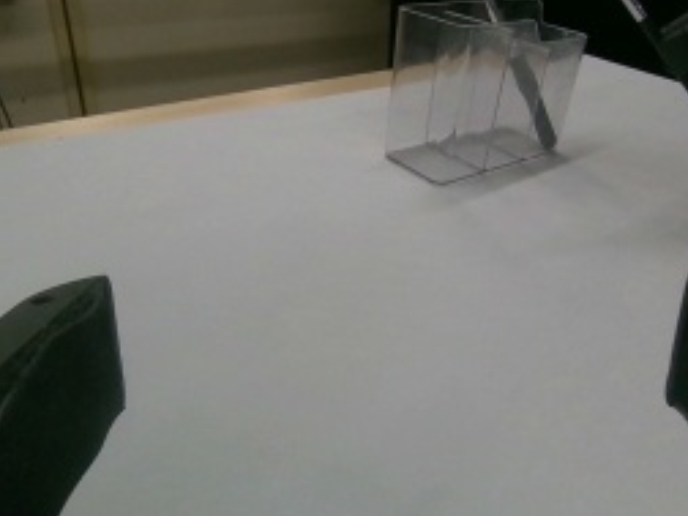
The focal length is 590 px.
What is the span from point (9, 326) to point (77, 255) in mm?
244

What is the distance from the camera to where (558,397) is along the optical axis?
0.768 ft

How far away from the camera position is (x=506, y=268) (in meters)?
0.309

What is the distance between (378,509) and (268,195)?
219mm

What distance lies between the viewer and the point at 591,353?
0.257m

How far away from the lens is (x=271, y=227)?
330 mm

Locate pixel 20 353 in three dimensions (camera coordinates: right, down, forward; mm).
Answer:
(-36, 11, 65)

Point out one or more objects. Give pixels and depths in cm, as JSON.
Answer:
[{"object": "organizer", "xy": [440, 96], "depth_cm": 36.3}]

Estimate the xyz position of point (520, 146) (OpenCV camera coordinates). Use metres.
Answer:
(0.123, -0.078, 0.416)

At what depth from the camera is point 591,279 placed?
0.306 m

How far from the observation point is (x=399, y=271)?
302mm

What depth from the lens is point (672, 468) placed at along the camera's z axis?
0.208 metres

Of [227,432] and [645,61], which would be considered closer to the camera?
[227,432]

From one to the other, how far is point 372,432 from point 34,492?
6.26 inches

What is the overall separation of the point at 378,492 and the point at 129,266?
6.66 inches

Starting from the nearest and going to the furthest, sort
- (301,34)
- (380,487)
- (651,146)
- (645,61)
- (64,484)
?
1. (64,484)
2. (380,487)
3. (651,146)
4. (645,61)
5. (301,34)

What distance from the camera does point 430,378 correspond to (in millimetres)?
239

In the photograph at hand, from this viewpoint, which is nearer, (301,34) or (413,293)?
(413,293)
